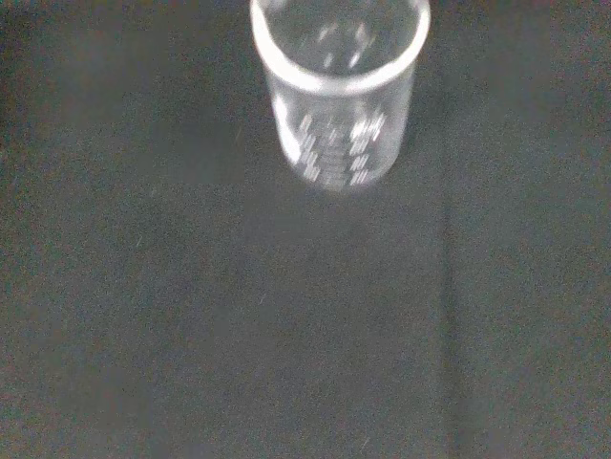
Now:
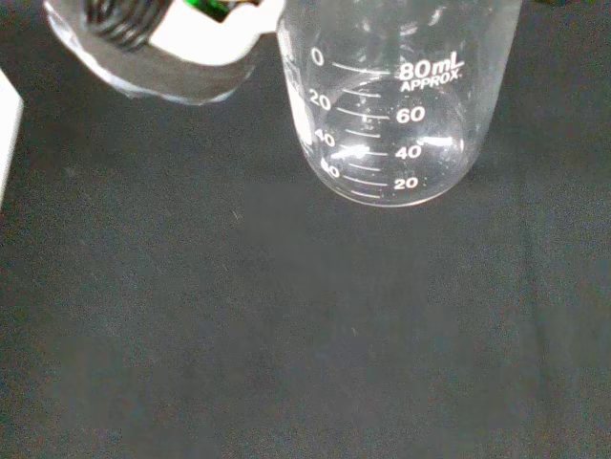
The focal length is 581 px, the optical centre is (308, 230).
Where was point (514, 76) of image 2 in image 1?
[445, 36]
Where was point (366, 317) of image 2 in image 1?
[275, 289]
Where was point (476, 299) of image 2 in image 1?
[388, 269]
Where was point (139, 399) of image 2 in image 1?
[51, 369]
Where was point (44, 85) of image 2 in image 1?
out of view
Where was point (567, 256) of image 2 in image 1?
[487, 223]
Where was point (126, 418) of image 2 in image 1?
[38, 387]
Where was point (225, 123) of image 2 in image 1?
[148, 99]
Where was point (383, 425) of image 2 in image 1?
[284, 394]
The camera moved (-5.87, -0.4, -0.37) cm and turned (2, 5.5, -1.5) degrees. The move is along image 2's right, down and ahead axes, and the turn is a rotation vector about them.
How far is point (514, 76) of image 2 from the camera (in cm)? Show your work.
Match in image 1: (445, 36)
Lens distortion: small
Without the rotation = (445, 36) rotated by (-2, -5.5, 1.5) degrees = (391, 64)
Parallax in x = 391 - 514 = -123 px
Pixels from centre = 391 - 308 = 83 px
Depth = (focal length × move right - pixels from centre × move ahead) / parallax = (581 × (-5.87) - 83 × (-0.37)) / (-123) = (-3410.47 - (-30.71)) / (-123) = -3379.76 / (-123) = 27.5 cm
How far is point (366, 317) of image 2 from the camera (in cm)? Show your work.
Match in image 1: (275, 289)
Lens distortion: small
Without the rotation = (275, 289) rotated by (-2, -5.5, 1.5) degrees = (216, 309)
Parallax in x = 216 - 366 = -150 px
Pixels from centre = 216 - 308 = -92 px
Depth = (focal length × move right - pixels from centre × move ahead) / parallax = (581 × (-5.87) - (-92) × (-0.37)) / (-150) = (-3410.47 - 34.04) / (-150) = -3444.51 / (-150) = 23.0 cm
